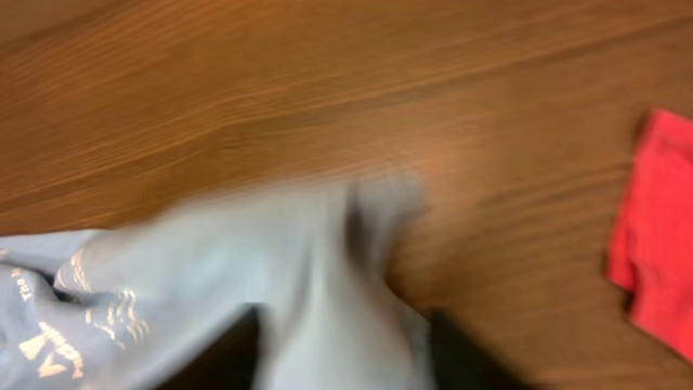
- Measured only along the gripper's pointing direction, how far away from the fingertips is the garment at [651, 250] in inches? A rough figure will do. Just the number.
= 4
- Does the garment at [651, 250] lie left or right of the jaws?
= right
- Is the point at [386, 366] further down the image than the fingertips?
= yes
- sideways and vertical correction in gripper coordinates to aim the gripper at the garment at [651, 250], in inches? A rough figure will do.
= 7 to the right and 2 down
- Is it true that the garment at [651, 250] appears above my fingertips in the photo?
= yes
